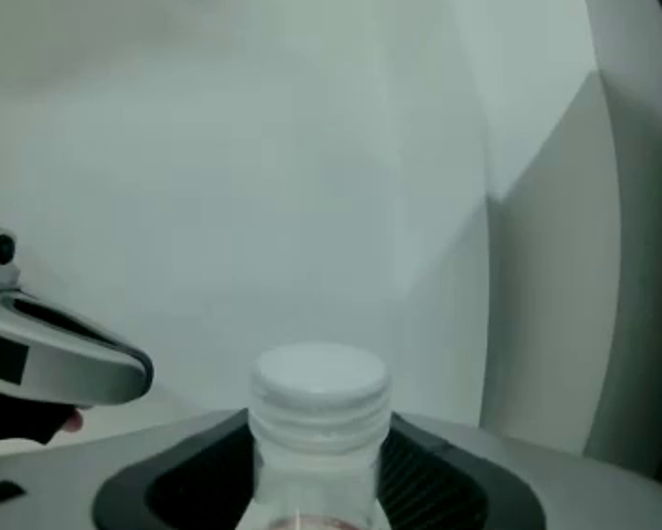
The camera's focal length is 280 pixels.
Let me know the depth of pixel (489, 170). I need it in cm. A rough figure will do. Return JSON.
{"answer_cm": 38}
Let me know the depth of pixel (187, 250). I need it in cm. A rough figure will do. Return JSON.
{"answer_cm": 27}
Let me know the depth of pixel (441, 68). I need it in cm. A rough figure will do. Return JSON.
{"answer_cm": 38}
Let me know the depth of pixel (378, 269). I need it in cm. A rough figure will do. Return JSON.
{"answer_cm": 45}
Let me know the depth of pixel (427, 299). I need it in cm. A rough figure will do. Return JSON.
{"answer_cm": 44}
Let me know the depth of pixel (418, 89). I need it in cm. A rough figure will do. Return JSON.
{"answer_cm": 41}
